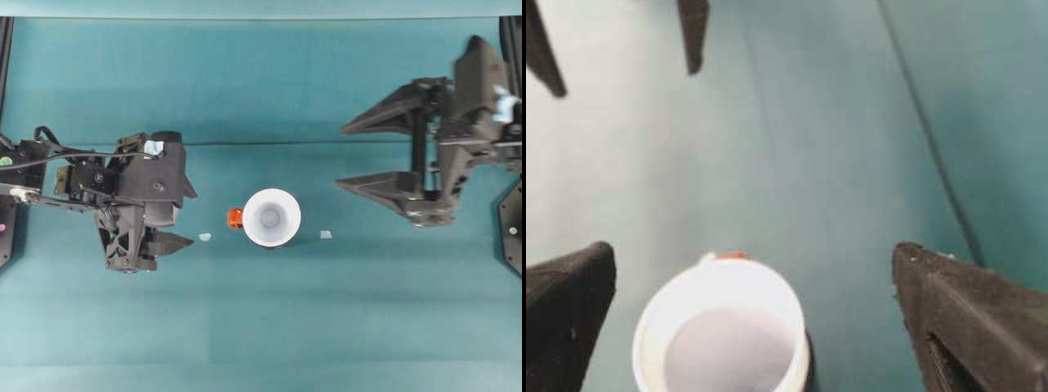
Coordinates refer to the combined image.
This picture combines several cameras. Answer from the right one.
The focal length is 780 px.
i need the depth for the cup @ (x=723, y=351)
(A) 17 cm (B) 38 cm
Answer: B
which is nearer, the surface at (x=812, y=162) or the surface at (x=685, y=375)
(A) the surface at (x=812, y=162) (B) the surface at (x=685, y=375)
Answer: B
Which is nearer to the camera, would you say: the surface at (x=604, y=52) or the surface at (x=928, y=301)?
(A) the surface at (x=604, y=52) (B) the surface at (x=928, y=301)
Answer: B
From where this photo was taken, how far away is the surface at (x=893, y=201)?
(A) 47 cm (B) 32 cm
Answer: A
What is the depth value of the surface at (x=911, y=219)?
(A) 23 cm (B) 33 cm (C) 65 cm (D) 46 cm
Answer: D
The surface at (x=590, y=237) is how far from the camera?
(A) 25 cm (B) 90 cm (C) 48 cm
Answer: C
